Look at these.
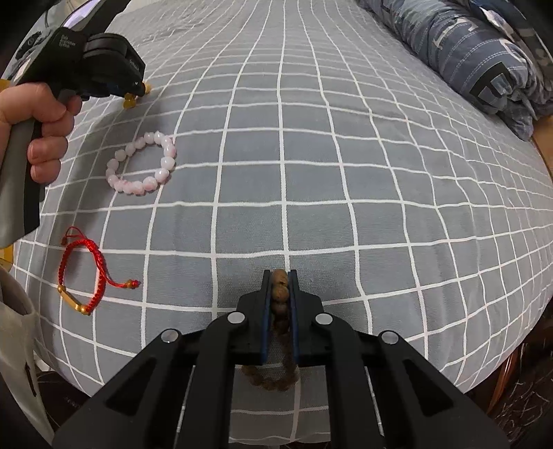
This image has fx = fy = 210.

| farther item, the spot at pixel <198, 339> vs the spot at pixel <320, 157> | the spot at pixel <320, 157> |
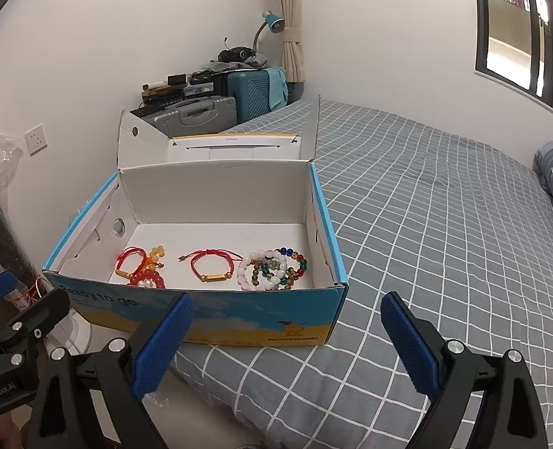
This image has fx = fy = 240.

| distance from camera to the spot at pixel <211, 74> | 968 millimeters |
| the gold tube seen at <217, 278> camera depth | 325 millimeters |
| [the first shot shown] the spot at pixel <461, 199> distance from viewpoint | 165 millimeters |
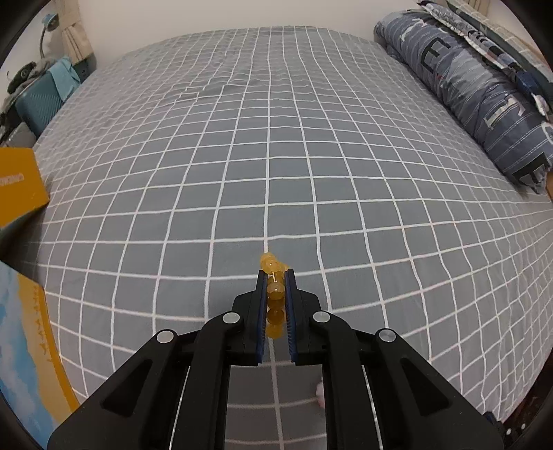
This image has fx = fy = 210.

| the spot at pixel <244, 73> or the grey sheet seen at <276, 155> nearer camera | the grey sheet seen at <276, 155> |
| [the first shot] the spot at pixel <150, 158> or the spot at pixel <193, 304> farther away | the spot at pixel <150, 158> |
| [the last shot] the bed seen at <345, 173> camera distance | 244 millimeters |
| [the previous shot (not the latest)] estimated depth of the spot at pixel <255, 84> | 1042 millimeters |
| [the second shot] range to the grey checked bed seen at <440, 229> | 428 millimeters |
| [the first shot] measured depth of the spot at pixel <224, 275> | 127 millimeters |
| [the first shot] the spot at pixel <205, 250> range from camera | 132 millimeters |
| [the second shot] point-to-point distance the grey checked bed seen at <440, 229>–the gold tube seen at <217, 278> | 447 millimeters |
